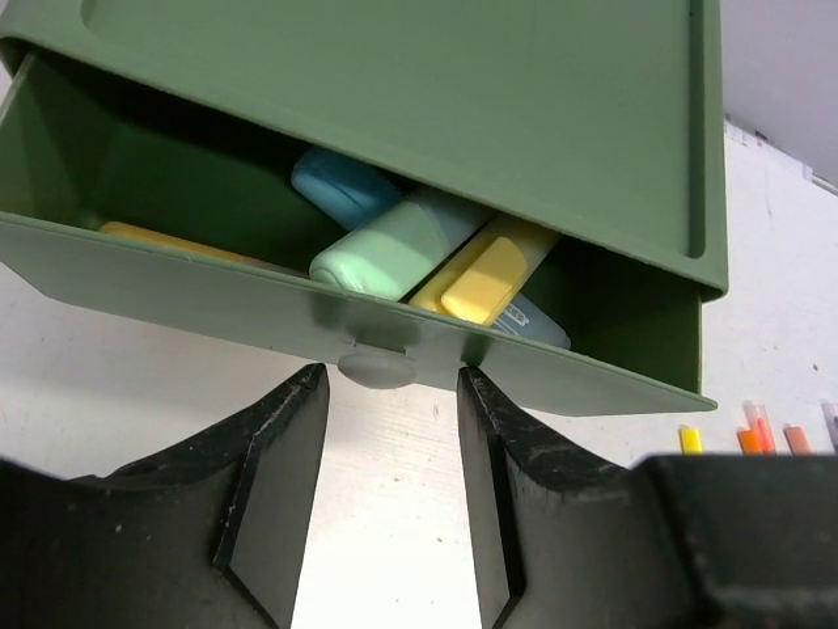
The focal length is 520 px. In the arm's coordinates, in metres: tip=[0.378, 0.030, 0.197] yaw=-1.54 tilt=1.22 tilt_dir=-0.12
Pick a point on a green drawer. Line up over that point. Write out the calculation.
Green drawer: pixel (100, 147)
Where the gripper would land: (390, 377)
Error right in the image ≈ -0.087 m
Error up in the image ≈ 0.063 m
Image right, in the arm's axes = (cos(yaw), sin(yaw)) = (cos(-1.54), sin(-1.54)) = (0.031, -1.000)
Image up, in the arm's axes = (-sin(yaw), cos(yaw)) = (1.000, 0.031)
Move = error right × image right + error up × image up = -0.087 × (0.031, -1.000) + 0.063 × (1.000, 0.031) = (0.060, 0.089) m
Target = tip + move = (0.378, 0.030) + (0.060, 0.089) = (0.438, 0.119) m
Length of the move = √(0.060² + 0.089²) = 0.107 m
Lined up to begin with (within 0.02 m)? 0.107 ≥ 0.02, so no
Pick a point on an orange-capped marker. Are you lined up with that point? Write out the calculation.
Orange-capped marker: pixel (749, 438)
Where the gripper would land: (390, 377)
Error right in the image ≈ 0.385 m
Error up in the image ≈ 0.009 m (measured parallel to the ground, though from here the point appears below the landing spot)
Image right, in the arm's axes = (cos(yaw), sin(yaw)) = (cos(-1.54), sin(-1.54)) = (0.031, -1.000)
Image up, in the arm's axes = (-sin(yaw), cos(yaw)) = (1.000, 0.031)
Move = error right × image right + error up × image up = 0.385 × (0.031, -1.000) + 0.009 × (1.000, 0.031) = (0.021, -0.385) m
Target = tip + move = (0.378, 0.030) + (0.021, -0.385) = (0.399, -0.355) m
Length of the move = √(0.021² + (-0.385)²) = 0.386 m
Lined up (within 0.02 m)? 0.386 ≥ 0.02, so no
